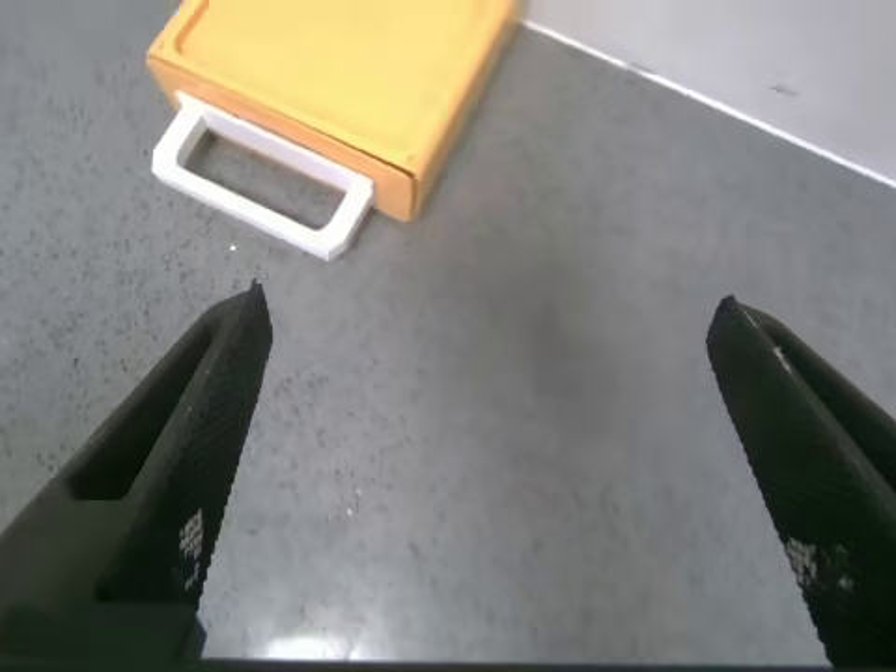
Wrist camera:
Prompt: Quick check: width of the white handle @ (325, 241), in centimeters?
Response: Edge to edge, the white handle @ (325, 241) spans 6.1 centimeters.

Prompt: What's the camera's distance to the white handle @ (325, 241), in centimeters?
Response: Relative to the camera, the white handle @ (325, 241) sits at a depth of 40.0 centimeters.

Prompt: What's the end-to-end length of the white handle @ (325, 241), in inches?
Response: A ruler laid along the white handle @ (325, 241) would read about 5.8 inches.

